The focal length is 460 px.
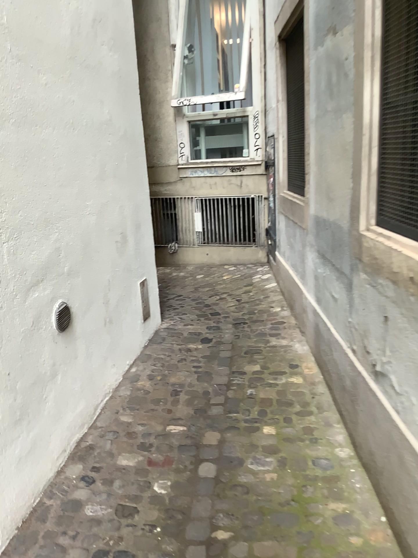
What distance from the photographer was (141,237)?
3.37 m

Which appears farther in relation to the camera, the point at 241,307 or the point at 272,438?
the point at 241,307

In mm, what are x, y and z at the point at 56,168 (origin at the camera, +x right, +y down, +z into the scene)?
(-725, -502, 2217)

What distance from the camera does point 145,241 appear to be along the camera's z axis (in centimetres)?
348

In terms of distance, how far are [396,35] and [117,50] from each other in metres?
1.85

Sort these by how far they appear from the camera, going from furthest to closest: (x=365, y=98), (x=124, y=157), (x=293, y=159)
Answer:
1. (x=293, y=159)
2. (x=124, y=157)
3. (x=365, y=98)

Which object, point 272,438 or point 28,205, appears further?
point 272,438

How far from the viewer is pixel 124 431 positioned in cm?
245

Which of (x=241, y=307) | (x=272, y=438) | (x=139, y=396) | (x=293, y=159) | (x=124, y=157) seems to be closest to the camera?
(x=272, y=438)

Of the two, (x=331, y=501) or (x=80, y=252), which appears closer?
(x=331, y=501)

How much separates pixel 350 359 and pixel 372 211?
0.73m

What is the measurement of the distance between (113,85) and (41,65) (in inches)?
33.7

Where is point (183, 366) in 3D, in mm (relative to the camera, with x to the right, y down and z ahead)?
(-168, 622, 3092)

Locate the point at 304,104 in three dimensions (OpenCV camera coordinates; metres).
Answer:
(0.61, -1.05, 2.90)

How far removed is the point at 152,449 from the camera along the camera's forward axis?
232 centimetres

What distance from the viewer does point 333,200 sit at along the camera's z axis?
7.88 feet

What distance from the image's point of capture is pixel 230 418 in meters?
2.52

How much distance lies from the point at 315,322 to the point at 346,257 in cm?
82

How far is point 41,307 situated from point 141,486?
92cm

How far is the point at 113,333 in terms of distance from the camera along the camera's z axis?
2854 mm

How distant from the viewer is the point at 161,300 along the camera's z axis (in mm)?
4387

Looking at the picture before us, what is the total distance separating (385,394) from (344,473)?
0.52m

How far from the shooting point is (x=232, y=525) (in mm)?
1860
